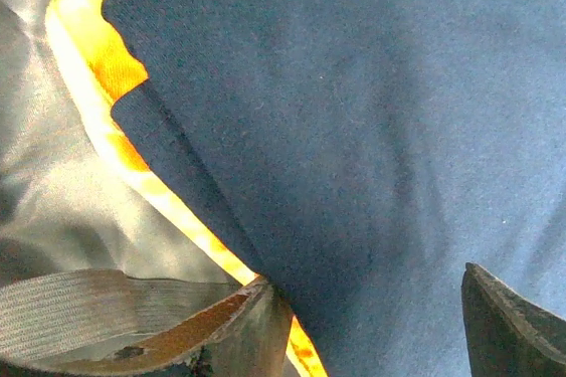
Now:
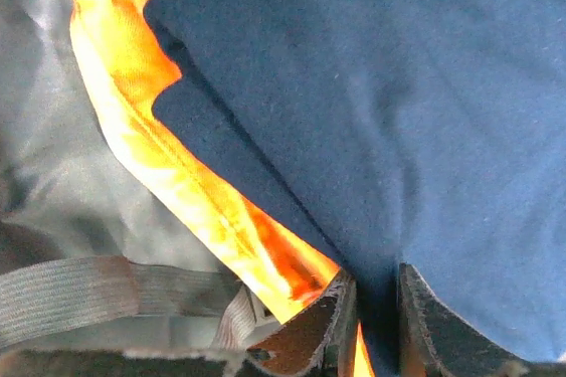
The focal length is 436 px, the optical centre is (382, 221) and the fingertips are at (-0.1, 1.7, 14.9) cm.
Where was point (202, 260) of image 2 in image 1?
[208, 271]
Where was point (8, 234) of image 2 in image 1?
out of view
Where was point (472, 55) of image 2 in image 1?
[489, 38]
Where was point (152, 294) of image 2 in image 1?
[152, 310]
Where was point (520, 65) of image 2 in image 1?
[546, 46]
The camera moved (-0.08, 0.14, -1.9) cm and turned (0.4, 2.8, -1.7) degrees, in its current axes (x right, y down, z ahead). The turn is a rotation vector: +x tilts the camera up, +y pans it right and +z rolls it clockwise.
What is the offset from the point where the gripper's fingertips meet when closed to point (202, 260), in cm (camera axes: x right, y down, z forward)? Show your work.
In image 1: (208, 271)
Lens distortion: small
With the camera's turn undone = (208, 271) rotated by (-0.4, -2.8, 1.7) degrees = (181, 270)
Disparity in x = 181 - 202 = -21 px
Pixels from centre = 181 - 382 = -201 px
Depth = (focal length * move right - pixels from centre * move ahead) / disparity = (436 * (-0.08) - (-201) * (-1.9)) / (-21) = (-34.88 - 381.9) / (-21) = -416.78 / (-21) = 19.8 cm
Right of the camera = (x - centre x) * depth / focal length = (202 - 382) * 19.8 / 436 = -8.2 cm
Down from the camera = (y - centre y) * depth / focal length = (260 - 221) * 19.8 / 436 = 1.8 cm
Offset = (right, down, depth) - fingertips = (-8.2, 1.8, 19.8) - (-0.1, 1.7, 14.9) = (-8.1, 0.1, 4.9) cm
Would the fingertips close on that exact spot? no
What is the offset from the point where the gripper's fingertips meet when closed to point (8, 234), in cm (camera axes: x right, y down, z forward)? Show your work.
In image 1: out of view, so can't triangulate
Depth by eye ~ 15.9 cm
Right of the camera ~ -13.9 cm
Down from the camera ~ 0.5 cm
Offset = (right, down, depth) - fingertips = (-13.9, 0.5, 15.9) - (-0.1, 1.7, 14.9) = (-13.8, -1.2, 1.0) cm
Would the fingertips close on that exact spot? no
